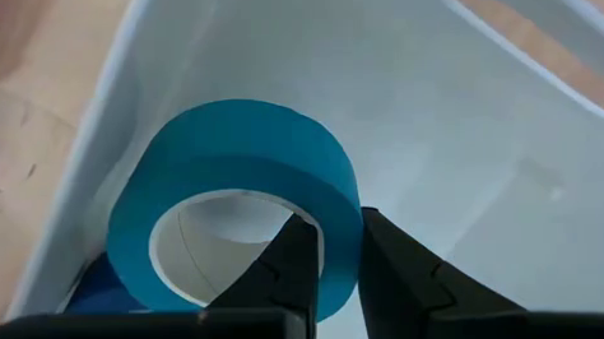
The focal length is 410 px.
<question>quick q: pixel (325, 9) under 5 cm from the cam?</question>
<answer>No</answer>
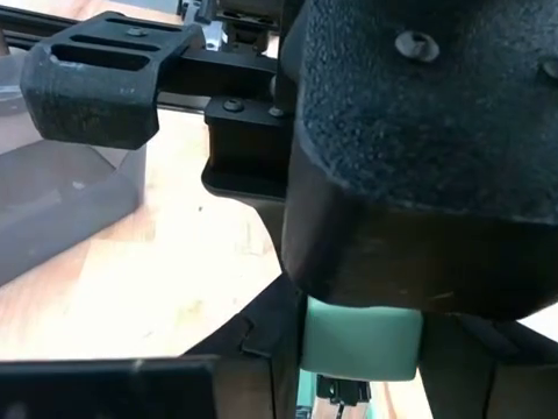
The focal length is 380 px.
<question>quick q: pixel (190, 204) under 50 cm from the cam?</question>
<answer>Yes</answer>
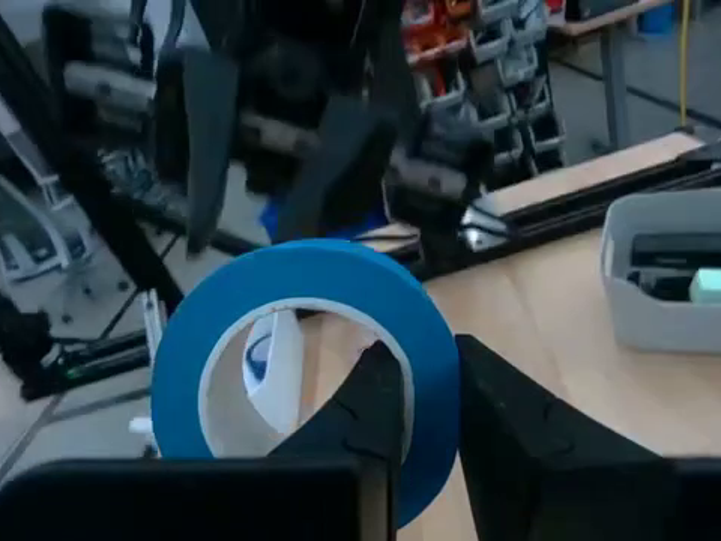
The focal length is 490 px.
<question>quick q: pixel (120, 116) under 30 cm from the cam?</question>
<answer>Yes</answer>
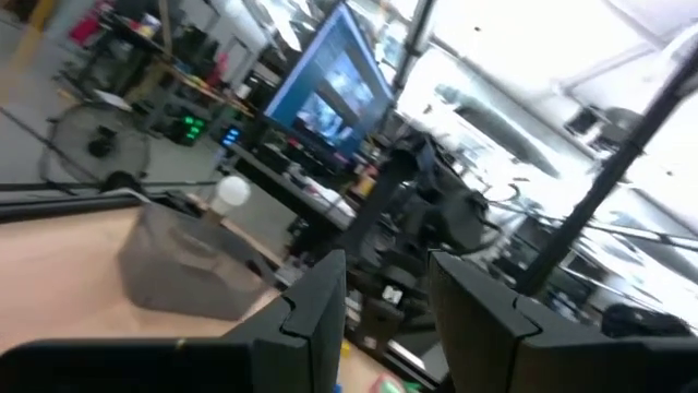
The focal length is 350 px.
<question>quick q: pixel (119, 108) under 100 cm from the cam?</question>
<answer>No</answer>
